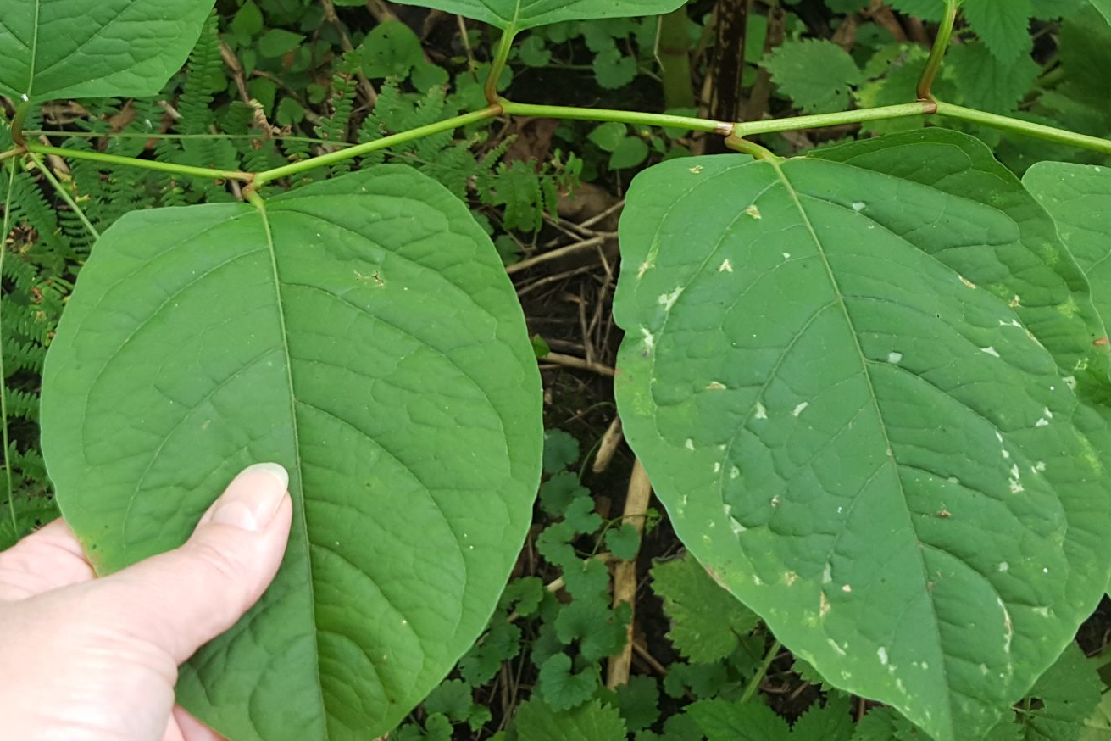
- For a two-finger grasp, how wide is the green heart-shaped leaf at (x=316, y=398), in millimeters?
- That'd be about 103 mm.
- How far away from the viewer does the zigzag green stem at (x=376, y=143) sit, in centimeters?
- Approximately 32.5 cm.
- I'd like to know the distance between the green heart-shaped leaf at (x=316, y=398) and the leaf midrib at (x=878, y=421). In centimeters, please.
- Estimated: 11.5 cm.
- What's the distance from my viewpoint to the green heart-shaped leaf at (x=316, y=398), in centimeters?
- 29.0 cm from the camera.
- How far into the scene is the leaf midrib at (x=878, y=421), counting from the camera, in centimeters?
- It's 27.6 cm away.
